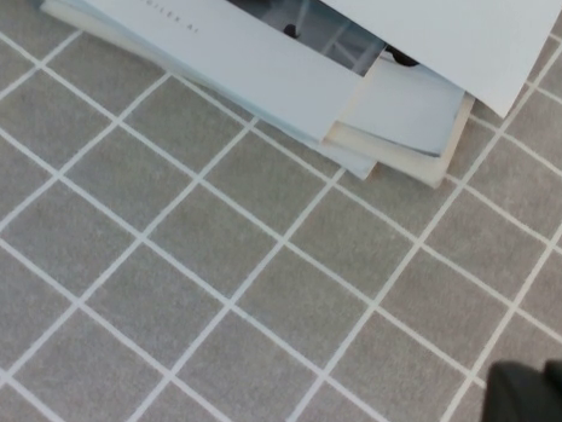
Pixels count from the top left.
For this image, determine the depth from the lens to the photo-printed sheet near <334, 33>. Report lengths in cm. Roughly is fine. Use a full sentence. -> Looking through the camera, the photo-printed sheet near <334, 33> is about 37 centimeters away.
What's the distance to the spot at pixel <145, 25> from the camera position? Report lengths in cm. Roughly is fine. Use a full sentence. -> The distance between the lens and the spot at pixel <145, 25> is 35 centimeters.
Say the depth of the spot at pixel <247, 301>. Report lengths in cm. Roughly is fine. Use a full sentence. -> The distance between the camera and the spot at pixel <247, 301> comes out to 31 centimeters.
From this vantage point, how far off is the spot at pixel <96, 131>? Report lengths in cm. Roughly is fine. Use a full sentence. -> From where the picture was taken, the spot at pixel <96, 131> is about 33 centimeters away.
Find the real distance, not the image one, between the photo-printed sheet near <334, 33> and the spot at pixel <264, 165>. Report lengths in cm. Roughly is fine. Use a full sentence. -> The estimated distance from the spot at pixel <264, 165> to the photo-printed sheet near <334, 33> is 8 centimeters.
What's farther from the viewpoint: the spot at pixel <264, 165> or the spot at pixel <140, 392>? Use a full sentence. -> When the spot at pixel <264, 165> and the spot at pixel <140, 392> are compared by camera distance, the farther is the spot at pixel <264, 165>.
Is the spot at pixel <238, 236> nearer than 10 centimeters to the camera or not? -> no
